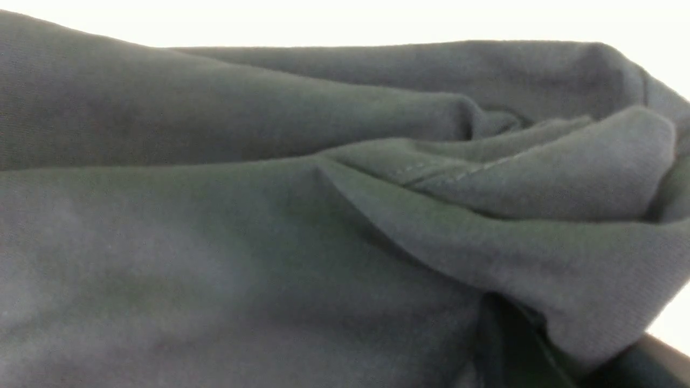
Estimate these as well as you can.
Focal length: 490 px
Operator: please estimate depth for the spot at pixel <671, 69>
Robot: 141 mm
